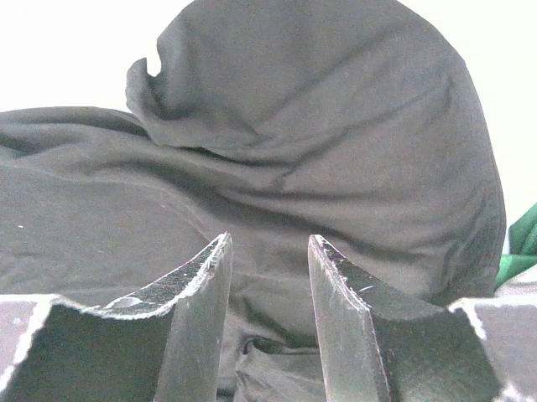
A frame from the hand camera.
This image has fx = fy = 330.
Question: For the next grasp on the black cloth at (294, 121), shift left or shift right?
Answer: right

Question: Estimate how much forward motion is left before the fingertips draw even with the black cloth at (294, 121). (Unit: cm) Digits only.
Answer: 12.3

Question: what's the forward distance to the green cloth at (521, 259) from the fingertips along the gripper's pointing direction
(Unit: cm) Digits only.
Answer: 3.4

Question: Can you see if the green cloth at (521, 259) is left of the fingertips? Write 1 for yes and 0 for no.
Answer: 0

